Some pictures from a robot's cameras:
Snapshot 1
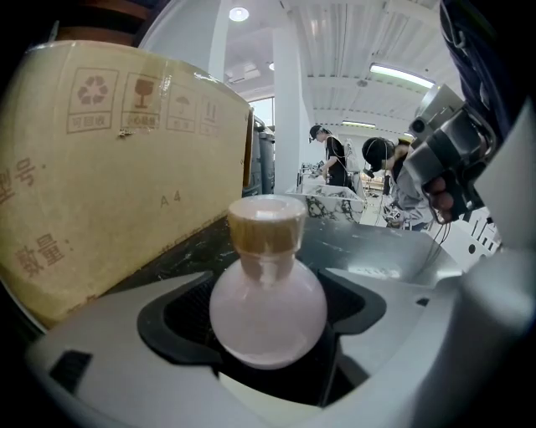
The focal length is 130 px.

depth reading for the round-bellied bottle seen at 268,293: 6.0 centimetres
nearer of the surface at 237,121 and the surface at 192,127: the surface at 192,127
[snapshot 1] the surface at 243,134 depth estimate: 31.5 centimetres
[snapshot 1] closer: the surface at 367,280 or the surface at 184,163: the surface at 367,280
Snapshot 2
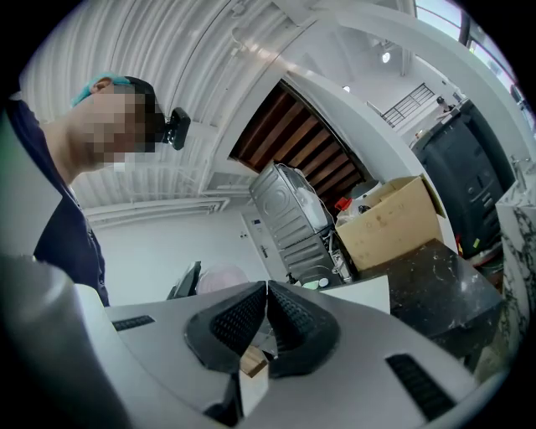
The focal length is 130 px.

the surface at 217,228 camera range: 252.3 centimetres
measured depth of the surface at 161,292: 139.1 centimetres
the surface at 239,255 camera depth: 252.0 centimetres
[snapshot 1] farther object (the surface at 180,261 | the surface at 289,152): the surface at 289,152
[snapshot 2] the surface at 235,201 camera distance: 302.7 centimetres
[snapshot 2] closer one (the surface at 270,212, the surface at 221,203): the surface at 270,212
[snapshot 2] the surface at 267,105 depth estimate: 133.5 centimetres
